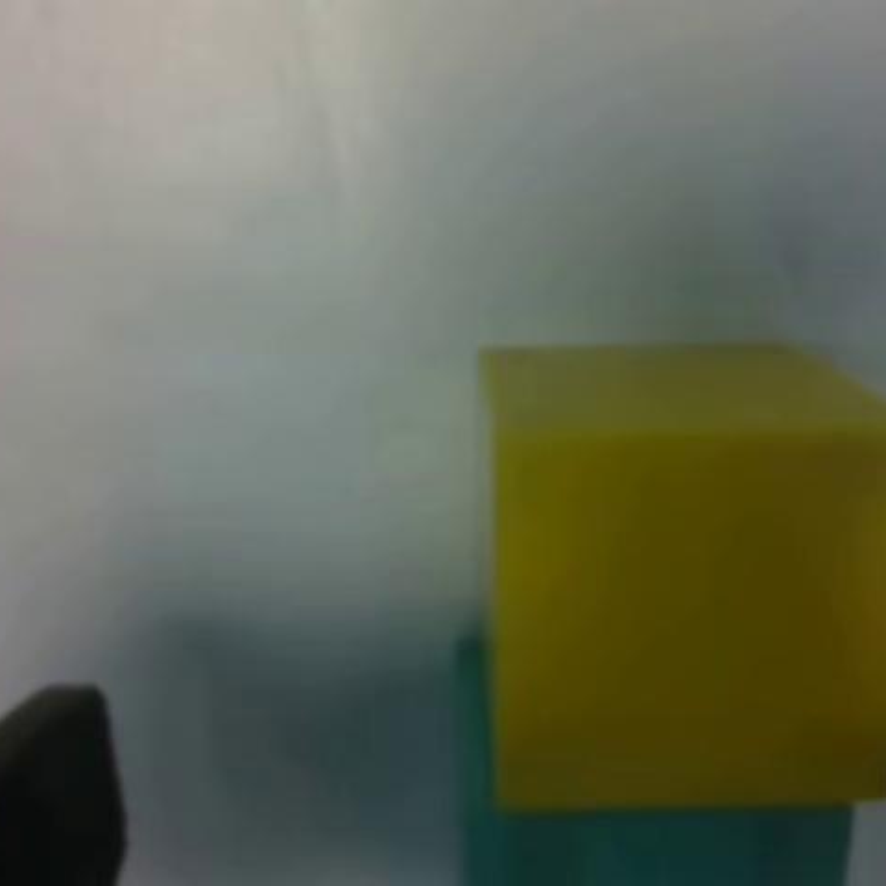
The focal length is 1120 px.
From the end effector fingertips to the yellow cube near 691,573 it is 0.03 m.
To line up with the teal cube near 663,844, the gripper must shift right.
